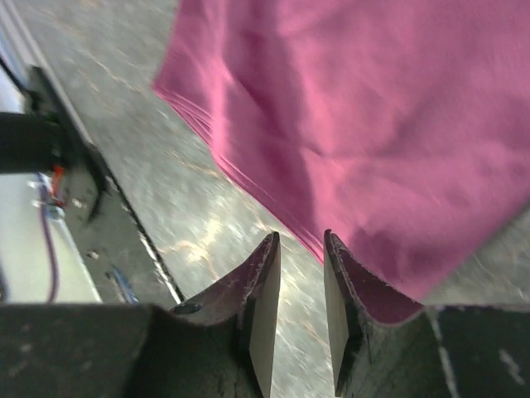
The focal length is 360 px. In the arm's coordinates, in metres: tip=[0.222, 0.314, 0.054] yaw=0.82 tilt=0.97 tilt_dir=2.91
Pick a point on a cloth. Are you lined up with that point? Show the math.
Cloth: pixel (391, 114)
Spot straight below the gripper: (352, 226)
Offset right in the image ≈ 0.021 m
Offset up in the image ≈ 0.055 m
Image right, in the arm's axes = (cos(yaw), sin(yaw)) = (cos(0.82), sin(0.82)) = (0.682, 0.731)
Image up, in the arm's axes = (-sin(yaw), cos(yaw)) = (-0.731, 0.682)
Move = offset right × image right + offset up × image up = 0.021 × (0.682, 0.731) + 0.055 × (-0.731, 0.682) = (-0.026, 0.053) m
Target = tip + move = (0.222, 0.314) + (-0.026, 0.053) = (0.196, 0.367) m
Distance to move = √((-0.026)² + 0.053²) = 0.059 m
Lined up (within 0.02 m)? 0.059 ≥ 0.02, so no
